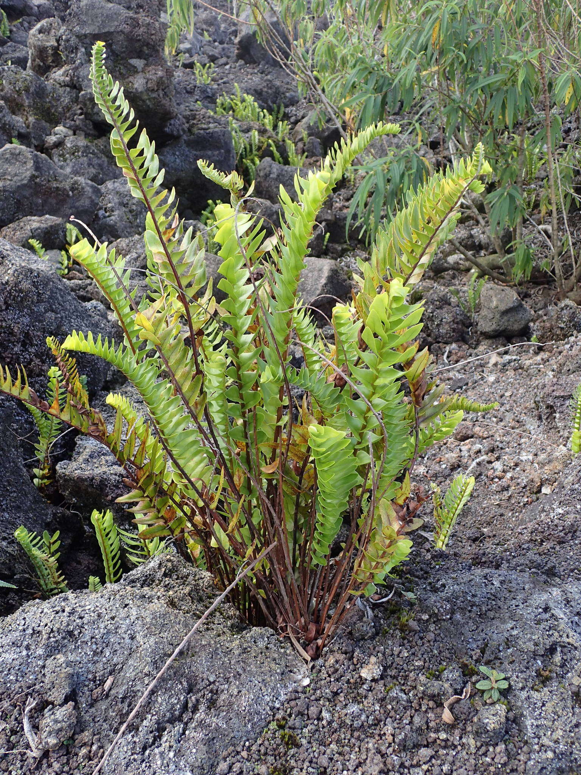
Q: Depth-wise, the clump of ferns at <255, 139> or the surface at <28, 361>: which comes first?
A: The surface at <28, 361>
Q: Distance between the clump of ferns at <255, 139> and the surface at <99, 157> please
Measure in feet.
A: Approximately 2.0 feet
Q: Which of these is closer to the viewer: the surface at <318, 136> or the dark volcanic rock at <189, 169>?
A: The dark volcanic rock at <189, 169>
